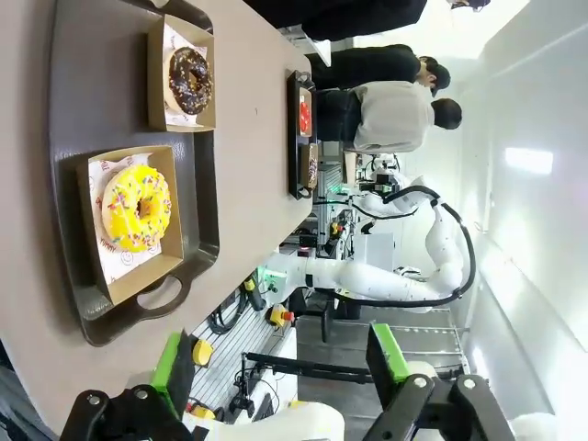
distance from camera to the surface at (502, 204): 126 inches
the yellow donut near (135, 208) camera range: 12 inches
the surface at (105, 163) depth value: 11 inches
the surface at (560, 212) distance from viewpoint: 80 inches
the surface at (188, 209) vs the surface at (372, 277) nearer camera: the surface at (188, 209)
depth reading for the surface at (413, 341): 179 inches
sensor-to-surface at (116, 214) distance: 11 inches
